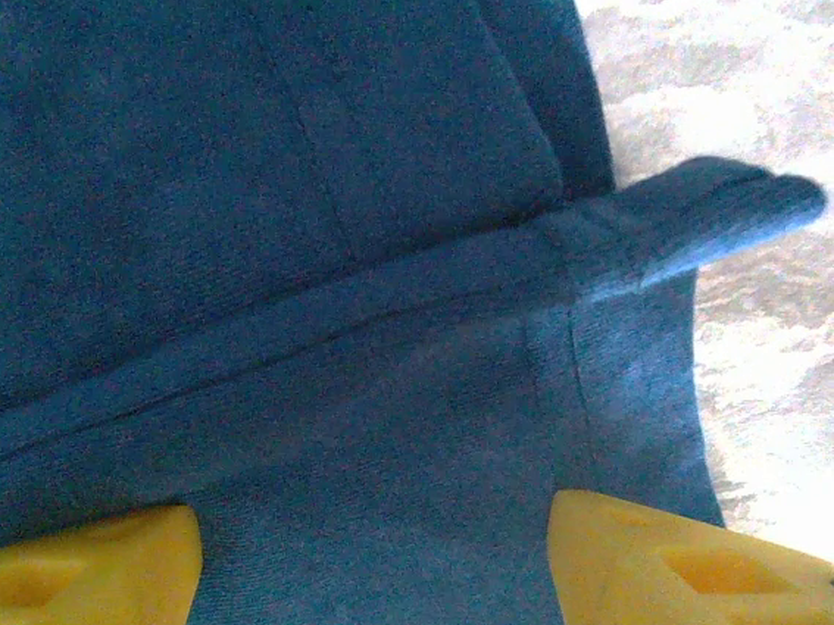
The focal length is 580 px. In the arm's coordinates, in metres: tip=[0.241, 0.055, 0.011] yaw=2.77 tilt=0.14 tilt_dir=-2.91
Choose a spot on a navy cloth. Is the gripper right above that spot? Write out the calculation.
Navy cloth: at (269, 243)
Where the gripper would land: (371, 523)
Offset right in the image ≈ -0.013 m
Offset up in the image ≈ 0.049 m
Image right, in the arm's axes = (cos(yaw), sin(yaw)) = (cos(2.77), sin(2.77)) = (-0.932, 0.363)
Image up, in the arm's axes = (-sin(yaw), cos(yaw)) = (-0.363, -0.932)
Move = offset right × image right + offset up × image up = -0.013 × (-0.932, 0.363) + 0.049 × (-0.363, -0.932) = (-0.006, -0.050) m
Target = tip + move = (0.241, 0.055) + (-0.006, -0.050) = (0.235, 0.005) m
Distance to move = √((-0.006)² + (-0.050)²) = 0.050 m
Lined up (within 0.02 m)? 0.050 ≥ 0.02, so no
